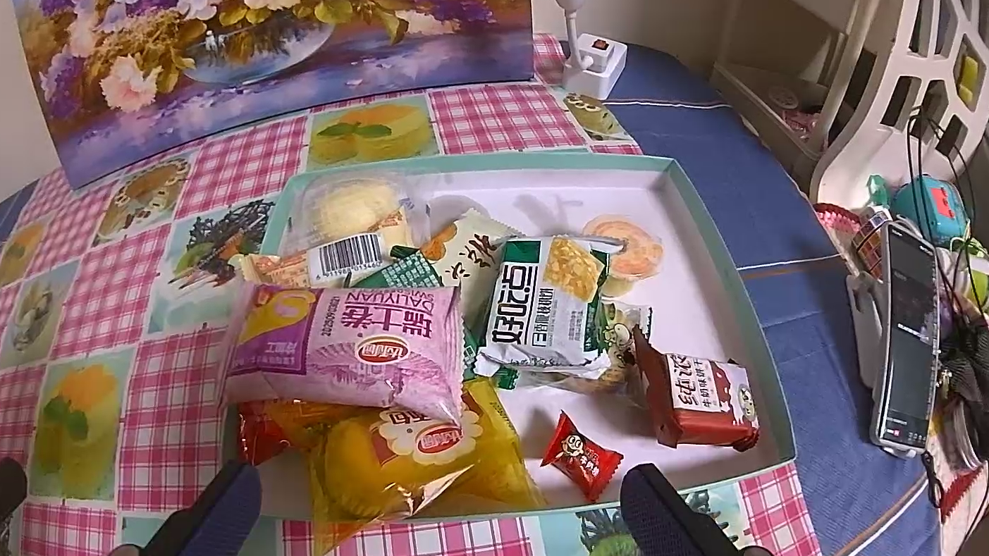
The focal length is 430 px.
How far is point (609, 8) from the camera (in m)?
0.420
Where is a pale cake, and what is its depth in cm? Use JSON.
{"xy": [345, 209], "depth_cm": 24.9}
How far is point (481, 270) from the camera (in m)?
0.241
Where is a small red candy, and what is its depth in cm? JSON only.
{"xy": [580, 458], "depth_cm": 19.2}
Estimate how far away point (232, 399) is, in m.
0.164
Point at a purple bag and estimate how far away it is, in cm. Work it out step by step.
Location: (351, 351)
Opposite edges: (342, 404), (355, 288)
Size in pixels = sqrt((355 - 342)^2 + (404 - 288)^2) = 117 px
Physical size: about 4.6 cm
Depth = focal length * physical size / size in pixels = 430 * 4.6 / 117 = 16.9 cm
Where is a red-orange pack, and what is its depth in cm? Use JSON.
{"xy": [270, 436], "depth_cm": 19.5}
